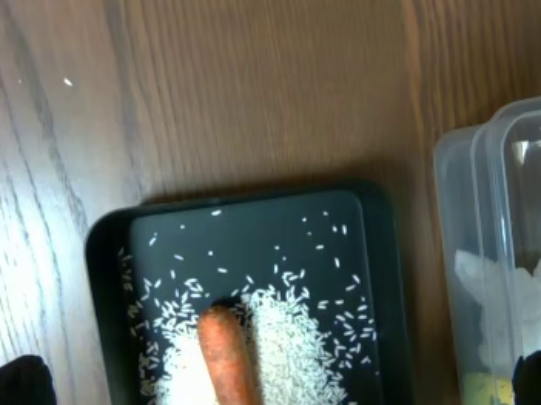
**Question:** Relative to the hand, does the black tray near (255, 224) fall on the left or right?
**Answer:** Left

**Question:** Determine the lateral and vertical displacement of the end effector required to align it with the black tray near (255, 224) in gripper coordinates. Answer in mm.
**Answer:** Left: 17 mm, then down: 89 mm

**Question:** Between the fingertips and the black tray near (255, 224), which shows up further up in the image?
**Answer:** The black tray near (255, 224)

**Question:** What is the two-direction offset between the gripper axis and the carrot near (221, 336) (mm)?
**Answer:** Left: 37 mm, then down: 143 mm

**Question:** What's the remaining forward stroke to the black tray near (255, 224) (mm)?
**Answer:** About 227 mm

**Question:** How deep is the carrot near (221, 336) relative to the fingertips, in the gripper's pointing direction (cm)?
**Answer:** About 17.8 cm

